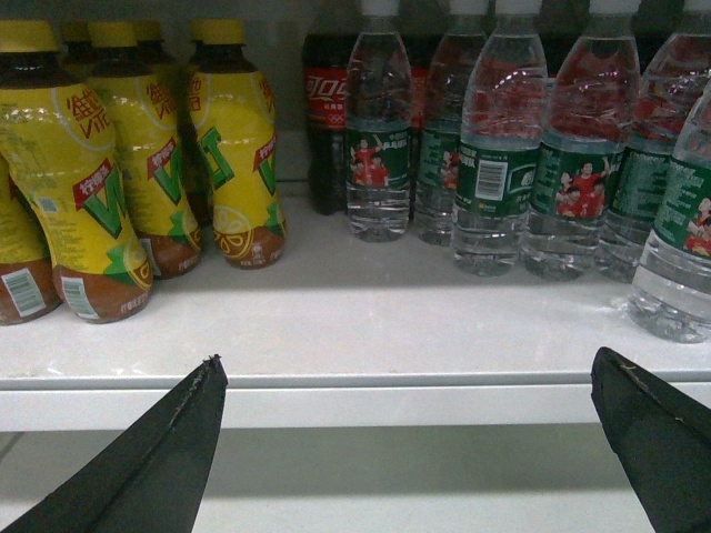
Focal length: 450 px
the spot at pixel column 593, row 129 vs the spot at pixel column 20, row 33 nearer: spot at pixel column 20, row 33
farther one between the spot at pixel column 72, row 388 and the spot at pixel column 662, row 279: spot at pixel column 662, row 279
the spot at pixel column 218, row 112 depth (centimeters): 32.7
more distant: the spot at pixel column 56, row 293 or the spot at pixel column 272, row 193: spot at pixel column 272, row 193
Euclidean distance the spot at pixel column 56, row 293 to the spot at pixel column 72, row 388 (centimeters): 9.2
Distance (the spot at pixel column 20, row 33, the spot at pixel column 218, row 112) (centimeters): 11.6
